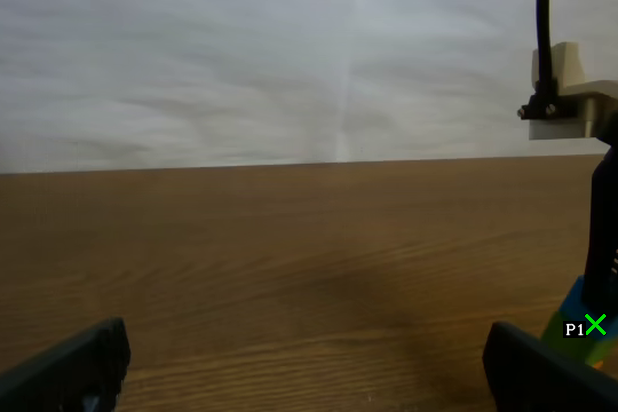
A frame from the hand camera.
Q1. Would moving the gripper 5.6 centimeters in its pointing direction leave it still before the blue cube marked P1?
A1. yes

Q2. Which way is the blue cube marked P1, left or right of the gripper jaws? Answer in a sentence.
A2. Compared with the jaws, the blue cube marked P1 is off to the right.

